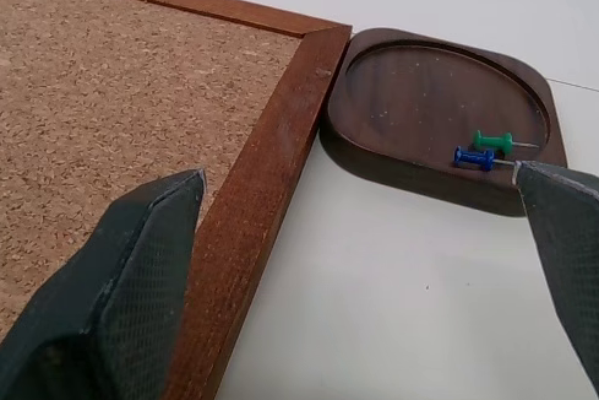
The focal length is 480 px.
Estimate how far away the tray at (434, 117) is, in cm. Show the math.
True size: about 9.0 cm
Opposite edges: (328, 91), (563, 150)
Size in pixels = sqrt((563 - 328)^2 + (150 - 91)^2) = 242 px
Depth = focal length * true size / size in pixels = 480 * 9.0 / 242 = 17.9 cm
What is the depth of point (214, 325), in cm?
10.5
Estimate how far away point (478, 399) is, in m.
0.111
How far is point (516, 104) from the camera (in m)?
0.199
